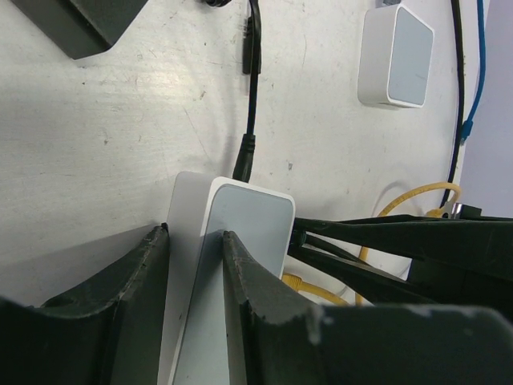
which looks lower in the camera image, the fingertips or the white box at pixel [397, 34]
The fingertips.
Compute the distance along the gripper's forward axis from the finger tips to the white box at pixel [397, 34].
168 mm forward.
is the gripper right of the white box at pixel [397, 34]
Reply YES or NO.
NO
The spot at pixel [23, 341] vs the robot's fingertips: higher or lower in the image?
Lower.
